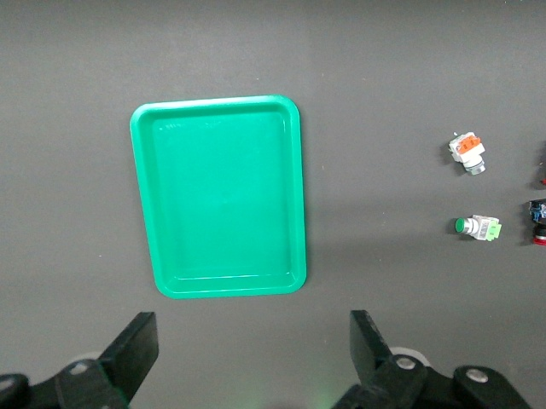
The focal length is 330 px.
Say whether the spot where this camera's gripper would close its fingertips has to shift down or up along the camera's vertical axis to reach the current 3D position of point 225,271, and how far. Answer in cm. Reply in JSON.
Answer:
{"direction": "down", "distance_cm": 5.2}

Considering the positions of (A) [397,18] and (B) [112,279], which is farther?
(B) [112,279]

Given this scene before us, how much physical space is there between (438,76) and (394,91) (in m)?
0.072

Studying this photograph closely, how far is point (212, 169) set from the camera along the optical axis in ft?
1.815

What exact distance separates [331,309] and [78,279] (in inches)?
18.58

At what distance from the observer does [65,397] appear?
0.091 meters

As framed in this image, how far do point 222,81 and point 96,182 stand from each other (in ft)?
0.899

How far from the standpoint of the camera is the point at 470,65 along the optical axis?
0.511m

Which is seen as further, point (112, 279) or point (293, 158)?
point (112, 279)

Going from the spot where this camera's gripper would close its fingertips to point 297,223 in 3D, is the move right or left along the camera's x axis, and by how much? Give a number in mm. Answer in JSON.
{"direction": "right", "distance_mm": 46}

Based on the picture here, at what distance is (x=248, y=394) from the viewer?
2.173ft

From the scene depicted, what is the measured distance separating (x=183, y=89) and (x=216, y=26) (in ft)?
0.351

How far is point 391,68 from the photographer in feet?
1.685

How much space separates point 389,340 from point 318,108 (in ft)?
1.476

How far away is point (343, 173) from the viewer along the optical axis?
55.3cm

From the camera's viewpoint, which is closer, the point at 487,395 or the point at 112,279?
the point at 487,395

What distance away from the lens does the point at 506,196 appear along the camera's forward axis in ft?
1.842

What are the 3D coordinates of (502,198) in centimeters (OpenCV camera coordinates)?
(38.8, -1.6, 56.2)

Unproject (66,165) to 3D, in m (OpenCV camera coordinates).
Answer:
(-0.354, -0.072, 0.554)

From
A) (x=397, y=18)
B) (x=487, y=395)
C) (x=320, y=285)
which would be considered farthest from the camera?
(x=320, y=285)

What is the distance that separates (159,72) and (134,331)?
0.485 m

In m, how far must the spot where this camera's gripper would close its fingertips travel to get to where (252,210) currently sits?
0.410

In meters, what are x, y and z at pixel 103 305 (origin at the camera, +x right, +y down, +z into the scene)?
(-0.324, 0.184, 0.618)

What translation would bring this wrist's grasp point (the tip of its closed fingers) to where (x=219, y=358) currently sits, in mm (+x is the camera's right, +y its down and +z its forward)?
(-99, 231, 478)

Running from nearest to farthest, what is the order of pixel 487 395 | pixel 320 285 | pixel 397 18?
pixel 487 395, pixel 397 18, pixel 320 285

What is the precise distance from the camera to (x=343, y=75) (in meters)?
0.517

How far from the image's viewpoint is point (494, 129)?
534 millimetres
